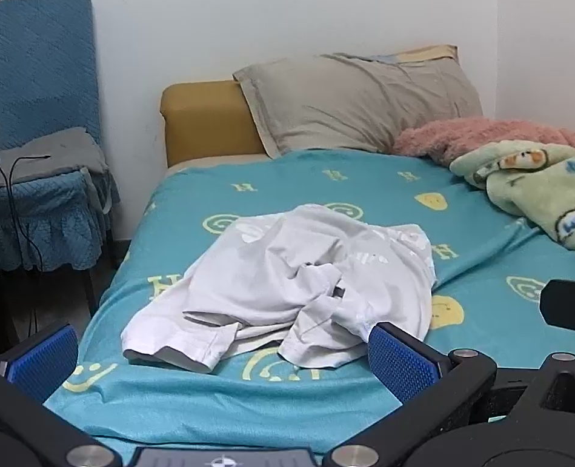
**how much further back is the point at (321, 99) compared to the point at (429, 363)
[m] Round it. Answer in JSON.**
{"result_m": 0.99}

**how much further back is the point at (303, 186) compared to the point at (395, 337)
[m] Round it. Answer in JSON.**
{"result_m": 0.77}

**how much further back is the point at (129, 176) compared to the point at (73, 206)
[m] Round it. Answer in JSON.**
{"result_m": 0.39}

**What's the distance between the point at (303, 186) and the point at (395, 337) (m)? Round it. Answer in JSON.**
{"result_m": 0.78}

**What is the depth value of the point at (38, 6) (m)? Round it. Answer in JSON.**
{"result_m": 1.06}

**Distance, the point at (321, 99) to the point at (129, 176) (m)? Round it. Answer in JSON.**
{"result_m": 0.64}

